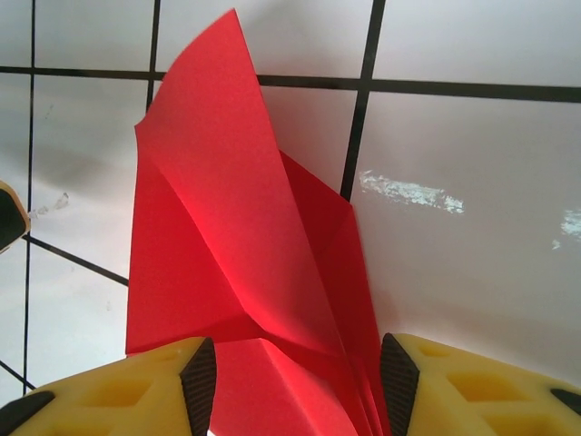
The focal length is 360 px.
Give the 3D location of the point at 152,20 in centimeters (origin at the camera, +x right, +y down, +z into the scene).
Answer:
(-6.1, -8.9, 15.7)

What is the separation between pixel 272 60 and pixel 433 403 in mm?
118

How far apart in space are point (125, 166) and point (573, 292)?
0.180 meters

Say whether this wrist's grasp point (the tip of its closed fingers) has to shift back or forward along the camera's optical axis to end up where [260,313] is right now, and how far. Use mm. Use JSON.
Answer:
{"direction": "forward", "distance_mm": 30}

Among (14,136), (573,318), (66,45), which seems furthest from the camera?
(14,136)

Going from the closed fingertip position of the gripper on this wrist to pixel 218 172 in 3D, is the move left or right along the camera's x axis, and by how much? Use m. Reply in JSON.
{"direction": "left", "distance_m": 0.025}

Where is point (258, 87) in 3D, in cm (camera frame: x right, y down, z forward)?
(-0.9, -3.7, 9.9)

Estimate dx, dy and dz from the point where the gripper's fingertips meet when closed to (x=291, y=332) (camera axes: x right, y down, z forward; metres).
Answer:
(-0.002, 0.002, 0.024)

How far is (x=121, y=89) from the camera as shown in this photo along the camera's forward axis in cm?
17.0

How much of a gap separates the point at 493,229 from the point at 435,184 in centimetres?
2.0

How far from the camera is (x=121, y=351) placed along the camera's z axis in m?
0.187

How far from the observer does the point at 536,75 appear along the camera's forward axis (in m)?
0.093

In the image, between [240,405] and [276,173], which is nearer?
[276,173]

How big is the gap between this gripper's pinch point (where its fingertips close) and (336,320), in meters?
0.029

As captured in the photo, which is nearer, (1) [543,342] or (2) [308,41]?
(1) [543,342]

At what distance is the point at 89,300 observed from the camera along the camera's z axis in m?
0.197

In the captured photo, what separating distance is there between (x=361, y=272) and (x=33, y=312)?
0.221 metres

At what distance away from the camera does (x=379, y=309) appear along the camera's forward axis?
11.9cm

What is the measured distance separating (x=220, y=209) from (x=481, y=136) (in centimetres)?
8.2

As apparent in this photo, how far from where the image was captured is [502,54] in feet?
0.317

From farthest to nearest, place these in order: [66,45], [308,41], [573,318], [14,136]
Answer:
[14,136] > [66,45] > [308,41] > [573,318]

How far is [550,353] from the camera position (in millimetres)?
97

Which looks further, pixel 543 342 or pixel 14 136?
pixel 14 136

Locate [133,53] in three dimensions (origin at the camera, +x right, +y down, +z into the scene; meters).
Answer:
(-0.072, -0.078, 0.164)

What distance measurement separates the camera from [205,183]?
11.9 cm

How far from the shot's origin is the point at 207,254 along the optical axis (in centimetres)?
13.7

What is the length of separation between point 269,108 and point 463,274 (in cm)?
8.7
